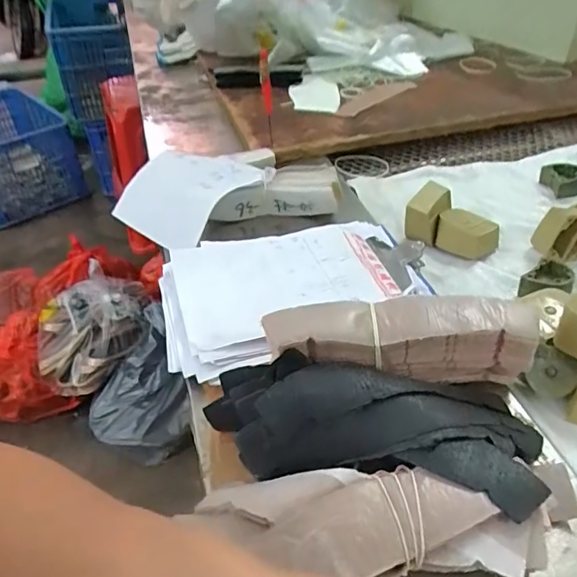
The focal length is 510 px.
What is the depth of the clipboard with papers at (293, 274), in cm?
47.6
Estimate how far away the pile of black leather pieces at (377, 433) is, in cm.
33.3
